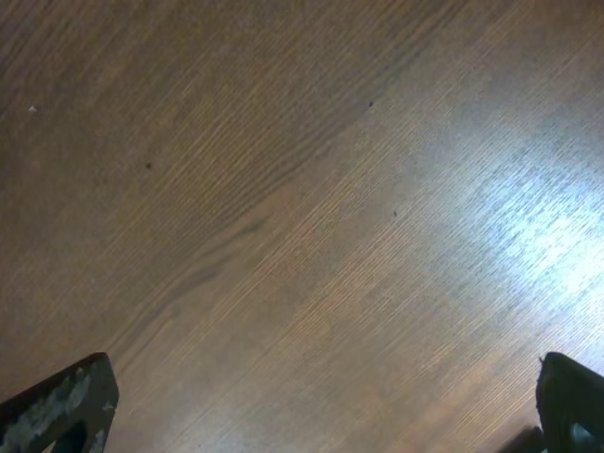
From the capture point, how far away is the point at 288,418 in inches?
13.73

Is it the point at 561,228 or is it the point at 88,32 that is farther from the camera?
the point at 561,228

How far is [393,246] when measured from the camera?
0.309 metres

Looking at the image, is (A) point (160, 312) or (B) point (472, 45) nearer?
(B) point (472, 45)

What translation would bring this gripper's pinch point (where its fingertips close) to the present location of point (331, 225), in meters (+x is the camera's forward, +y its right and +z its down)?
(0.208, 0.016, -0.035)

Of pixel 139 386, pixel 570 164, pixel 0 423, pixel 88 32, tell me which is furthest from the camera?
pixel 139 386

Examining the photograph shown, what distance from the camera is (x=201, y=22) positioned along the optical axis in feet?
0.859

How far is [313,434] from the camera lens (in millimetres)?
355

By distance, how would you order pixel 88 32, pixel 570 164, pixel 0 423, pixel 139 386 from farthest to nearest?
pixel 139 386 > pixel 570 164 > pixel 88 32 > pixel 0 423

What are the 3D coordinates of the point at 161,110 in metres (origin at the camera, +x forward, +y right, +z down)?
(0.276, -0.092, -0.077)

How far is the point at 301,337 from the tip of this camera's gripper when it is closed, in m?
0.240

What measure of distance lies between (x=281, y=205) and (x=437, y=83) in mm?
139

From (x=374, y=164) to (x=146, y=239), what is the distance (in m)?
0.172

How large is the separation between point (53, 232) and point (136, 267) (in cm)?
6.0

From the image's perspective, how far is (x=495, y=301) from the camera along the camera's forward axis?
326 mm

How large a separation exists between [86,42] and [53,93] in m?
0.040

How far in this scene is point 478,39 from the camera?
27.0 cm

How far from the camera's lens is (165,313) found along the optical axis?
317 mm

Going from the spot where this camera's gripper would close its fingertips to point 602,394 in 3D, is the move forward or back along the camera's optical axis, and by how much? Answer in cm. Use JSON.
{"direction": "back", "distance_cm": 2.5}

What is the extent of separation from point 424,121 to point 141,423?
0.327 m

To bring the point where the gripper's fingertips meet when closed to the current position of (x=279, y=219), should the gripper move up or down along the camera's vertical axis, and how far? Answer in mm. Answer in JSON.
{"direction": "up", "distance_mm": 40}

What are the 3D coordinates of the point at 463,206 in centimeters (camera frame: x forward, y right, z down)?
(30.3, 12.3, -1.5)

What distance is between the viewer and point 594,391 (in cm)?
7.1

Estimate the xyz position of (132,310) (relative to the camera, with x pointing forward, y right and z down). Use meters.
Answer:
(0.315, -0.126, 0.063)

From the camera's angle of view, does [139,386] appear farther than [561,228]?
Yes

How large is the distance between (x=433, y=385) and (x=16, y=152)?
36.1 cm

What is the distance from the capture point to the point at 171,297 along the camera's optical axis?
31.3 centimetres
